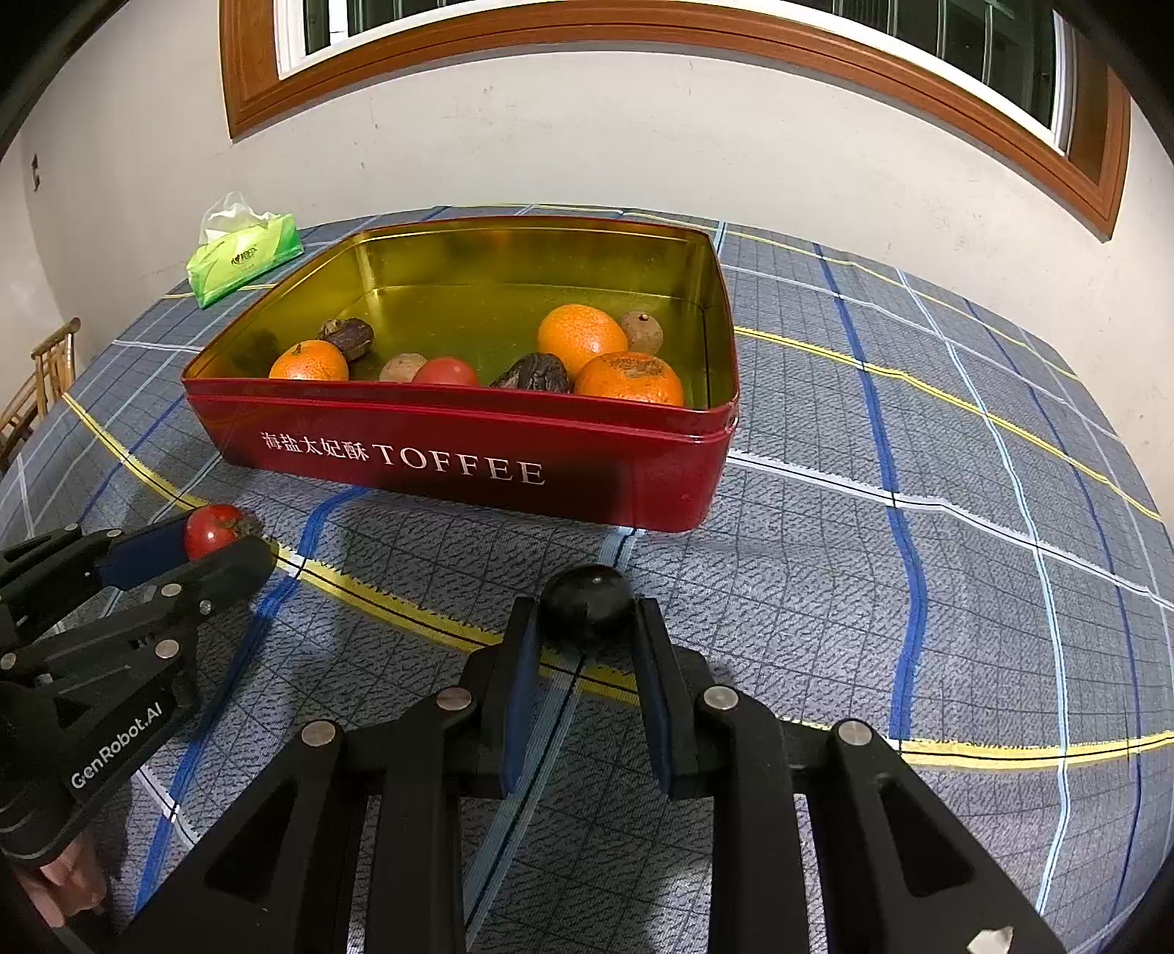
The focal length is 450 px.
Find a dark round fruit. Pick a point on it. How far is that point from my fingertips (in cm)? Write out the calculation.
Where the fingertips would meet: pixel (588, 622), depth ≈ 12.9 cm
Dark round fruit: pixel (588, 596), depth ≈ 11.0 cm
Ahead = object depth - fingertip depth = 11.0 - 12.9 = -1.9 cm
Right of the fingertips ≈ 0.0 cm
Down from the fingertips ≈ -1.2 cm
Distance = √(ahead² + right² + down²) = √((-1.9)² + 0.0² + (-1.2)²) = 2.2 cm
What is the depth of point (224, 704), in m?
0.10
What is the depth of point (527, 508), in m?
0.15
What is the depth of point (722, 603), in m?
0.13
